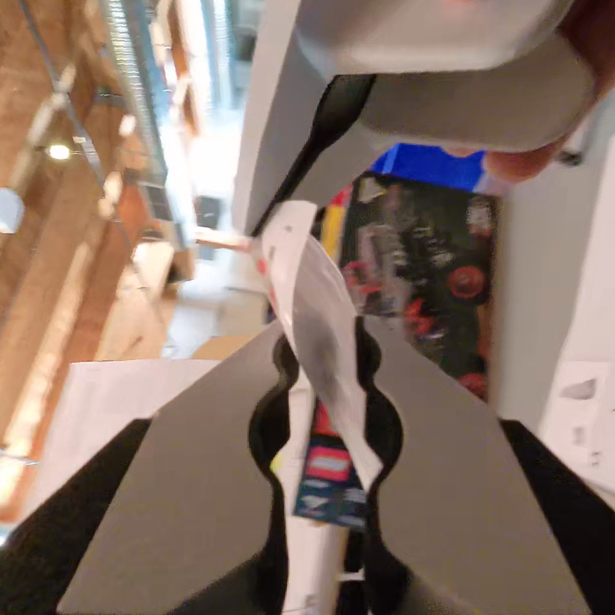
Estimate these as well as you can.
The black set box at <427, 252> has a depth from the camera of 465 millimetres.
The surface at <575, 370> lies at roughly 279 millimetres from the camera.
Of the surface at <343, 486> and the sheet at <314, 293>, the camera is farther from the surface at <343, 486>.
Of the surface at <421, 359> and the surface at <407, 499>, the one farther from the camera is the surface at <421, 359>.
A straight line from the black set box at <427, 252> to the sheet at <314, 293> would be 365 millimetres long.
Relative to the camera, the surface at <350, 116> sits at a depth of 133 millimetres.
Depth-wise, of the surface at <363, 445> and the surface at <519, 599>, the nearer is the surface at <519, 599>.
